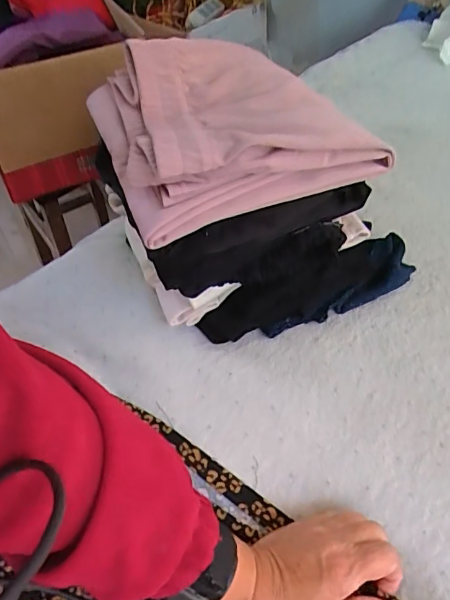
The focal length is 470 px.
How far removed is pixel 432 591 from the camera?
0.363 metres

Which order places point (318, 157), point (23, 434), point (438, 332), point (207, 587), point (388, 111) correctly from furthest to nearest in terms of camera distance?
point (388, 111)
point (438, 332)
point (318, 157)
point (207, 587)
point (23, 434)

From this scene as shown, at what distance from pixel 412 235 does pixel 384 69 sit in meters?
0.492

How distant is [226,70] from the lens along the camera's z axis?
20.85 inches

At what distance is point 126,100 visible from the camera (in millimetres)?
482

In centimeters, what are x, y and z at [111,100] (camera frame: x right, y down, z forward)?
(-11.9, -21.0, 49.4)

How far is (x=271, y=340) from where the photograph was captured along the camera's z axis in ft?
1.681

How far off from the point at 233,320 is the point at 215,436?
127 millimetres

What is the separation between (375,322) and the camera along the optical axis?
0.521 metres

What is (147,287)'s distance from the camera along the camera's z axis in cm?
55.6

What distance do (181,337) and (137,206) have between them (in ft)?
0.511

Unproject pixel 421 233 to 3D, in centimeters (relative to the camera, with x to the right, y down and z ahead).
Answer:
(25.5, -8.6, 60.8)

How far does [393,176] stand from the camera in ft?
2.238

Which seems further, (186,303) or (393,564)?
(186,303)

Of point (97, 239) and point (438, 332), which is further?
point (97, 239)

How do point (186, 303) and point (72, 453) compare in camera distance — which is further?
point (186, 303)

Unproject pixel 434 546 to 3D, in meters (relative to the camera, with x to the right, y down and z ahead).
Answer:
(0.170, 0.200, 0.380)

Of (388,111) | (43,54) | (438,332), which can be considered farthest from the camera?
(388,111)

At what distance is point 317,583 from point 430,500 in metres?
0.130

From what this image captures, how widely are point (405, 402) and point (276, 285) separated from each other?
172 millimetres

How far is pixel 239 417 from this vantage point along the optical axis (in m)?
0.455

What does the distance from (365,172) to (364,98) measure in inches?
21.05

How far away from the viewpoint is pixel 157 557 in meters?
0.287
